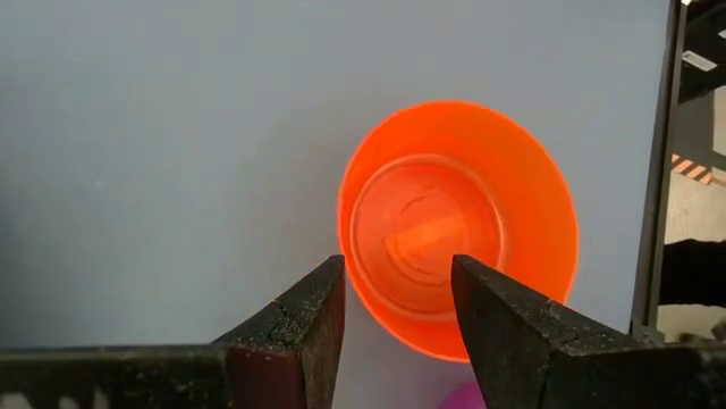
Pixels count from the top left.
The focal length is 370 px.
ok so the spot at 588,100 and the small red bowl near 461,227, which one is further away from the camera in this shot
the spot at 588,100
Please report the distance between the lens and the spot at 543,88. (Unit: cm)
approximately 25.0 centimeters
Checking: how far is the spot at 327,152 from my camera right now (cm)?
approximately 18.7 centimeters
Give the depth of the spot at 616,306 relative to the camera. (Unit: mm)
approximately 231 millimeters
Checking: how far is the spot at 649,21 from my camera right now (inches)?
approximately 11.9 inches
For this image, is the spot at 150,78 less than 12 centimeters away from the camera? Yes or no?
no
